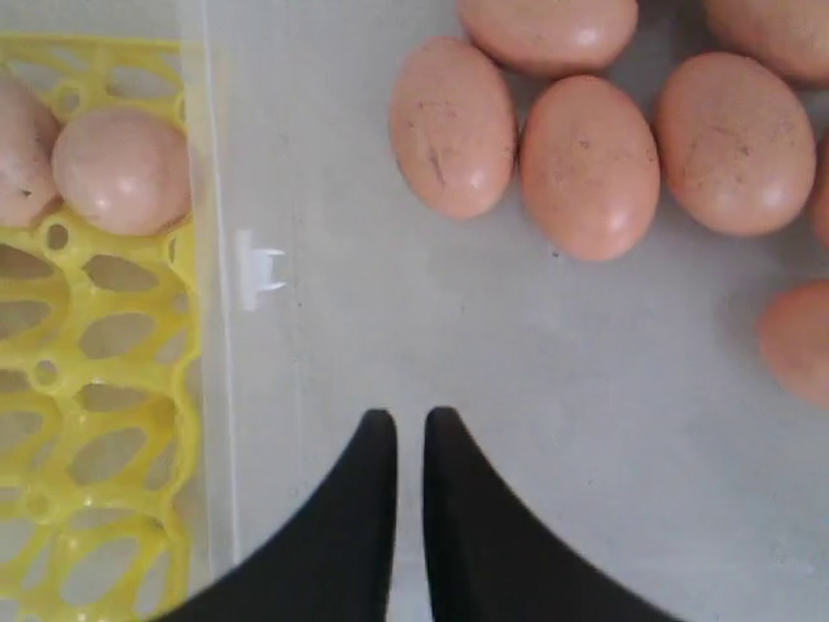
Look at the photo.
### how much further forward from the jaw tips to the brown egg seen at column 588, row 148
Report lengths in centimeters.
9.0

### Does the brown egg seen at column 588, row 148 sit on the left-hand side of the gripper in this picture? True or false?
false

